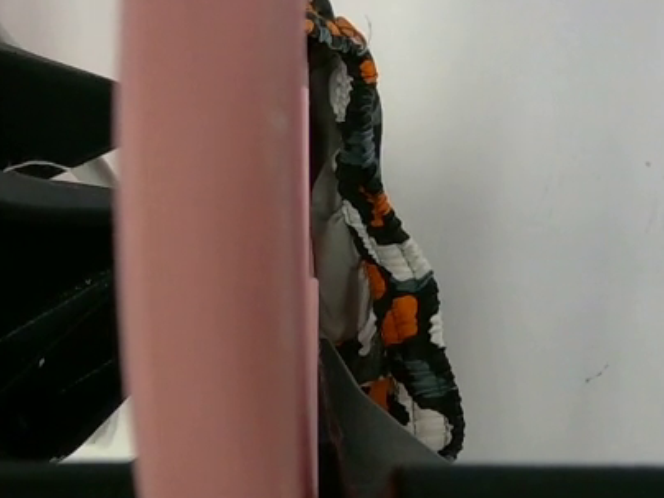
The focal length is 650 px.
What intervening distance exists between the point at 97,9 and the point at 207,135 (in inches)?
26.76

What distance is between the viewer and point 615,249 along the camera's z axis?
0.540 m

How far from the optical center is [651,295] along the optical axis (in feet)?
1.726

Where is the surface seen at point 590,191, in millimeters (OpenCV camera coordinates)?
(219, -49, 558)

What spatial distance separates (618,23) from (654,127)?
111 mm

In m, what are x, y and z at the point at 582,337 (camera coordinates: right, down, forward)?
(0.198, 0.070, 0.516)

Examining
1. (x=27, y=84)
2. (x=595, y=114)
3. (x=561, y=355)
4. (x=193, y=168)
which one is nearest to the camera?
(x=193, y=168)

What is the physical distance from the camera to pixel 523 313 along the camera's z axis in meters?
0.525

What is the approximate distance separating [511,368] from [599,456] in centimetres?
8.8

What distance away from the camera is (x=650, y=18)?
61.4 centimetres

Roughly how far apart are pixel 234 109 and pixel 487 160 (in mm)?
540

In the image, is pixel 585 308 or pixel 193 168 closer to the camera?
pixel 193 168

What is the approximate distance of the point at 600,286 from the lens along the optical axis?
1.738 ft

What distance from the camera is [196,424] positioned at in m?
0.053

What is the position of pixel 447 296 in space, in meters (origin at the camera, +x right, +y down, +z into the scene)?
(0.094, 0.039, 0.532)

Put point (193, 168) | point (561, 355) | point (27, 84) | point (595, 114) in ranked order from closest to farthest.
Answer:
point (193, 168), point (27, 84), point (561, 355), point (595, 114)

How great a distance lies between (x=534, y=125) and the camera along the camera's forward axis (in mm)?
581

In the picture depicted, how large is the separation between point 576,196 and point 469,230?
0.096 m

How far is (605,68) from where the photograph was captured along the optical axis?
598 mm

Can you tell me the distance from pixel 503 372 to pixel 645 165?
0.222 metres

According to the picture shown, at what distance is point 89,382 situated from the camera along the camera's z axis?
140mm

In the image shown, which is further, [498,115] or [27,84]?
[498,115]

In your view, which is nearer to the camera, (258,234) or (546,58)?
(258,234)
